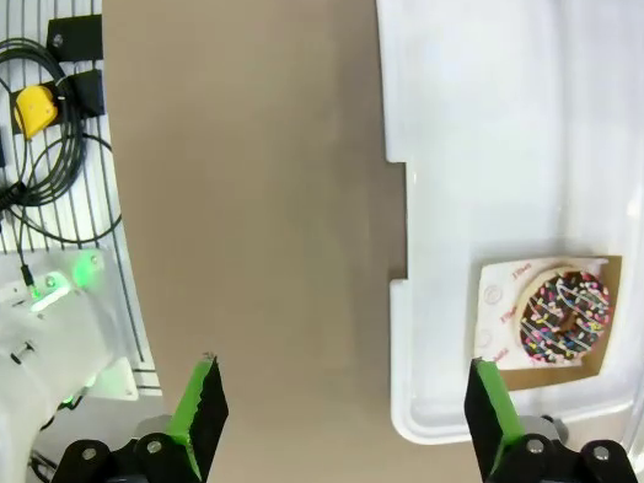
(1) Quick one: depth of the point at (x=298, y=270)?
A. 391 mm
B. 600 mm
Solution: A
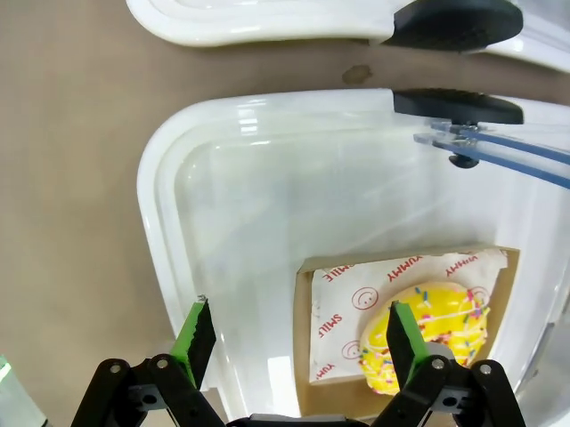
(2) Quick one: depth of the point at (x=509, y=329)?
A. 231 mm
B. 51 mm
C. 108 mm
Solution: A
